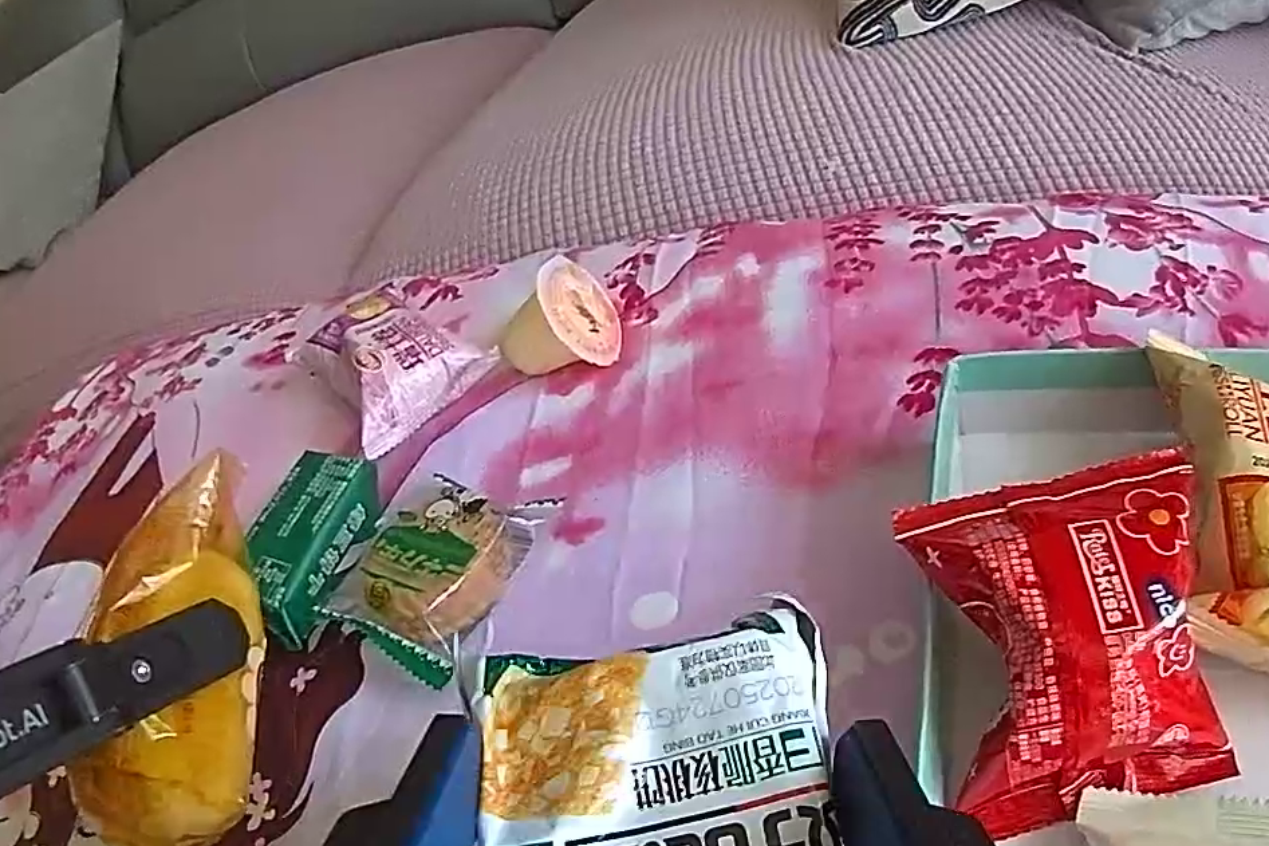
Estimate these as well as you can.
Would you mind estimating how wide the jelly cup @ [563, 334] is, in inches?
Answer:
Approximately 1.7 in.
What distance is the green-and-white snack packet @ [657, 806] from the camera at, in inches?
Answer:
It's 4.3 in away.
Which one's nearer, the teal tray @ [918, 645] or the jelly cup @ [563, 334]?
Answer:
The teal tray sits closer.
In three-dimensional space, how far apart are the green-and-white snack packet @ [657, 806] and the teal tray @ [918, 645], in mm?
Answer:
Close to 121 mm.
